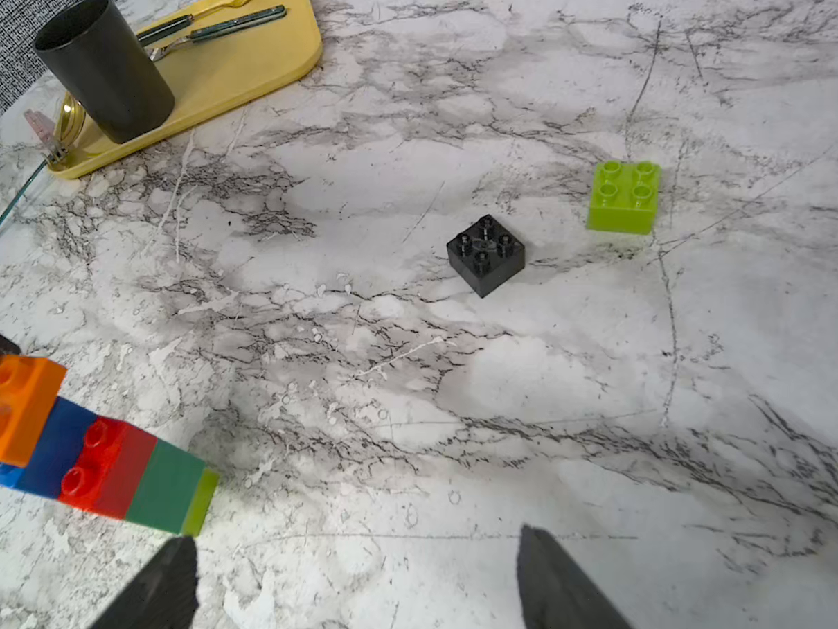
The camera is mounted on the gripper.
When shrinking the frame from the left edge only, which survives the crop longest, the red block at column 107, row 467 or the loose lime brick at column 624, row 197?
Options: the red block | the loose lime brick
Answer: the loose lime brick
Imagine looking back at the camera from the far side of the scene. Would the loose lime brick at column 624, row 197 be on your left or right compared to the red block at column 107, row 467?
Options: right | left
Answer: left
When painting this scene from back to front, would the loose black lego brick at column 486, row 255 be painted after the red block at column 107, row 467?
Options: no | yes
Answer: no
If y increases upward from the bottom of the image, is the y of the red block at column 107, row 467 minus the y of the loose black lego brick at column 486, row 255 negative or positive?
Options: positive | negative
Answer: negative
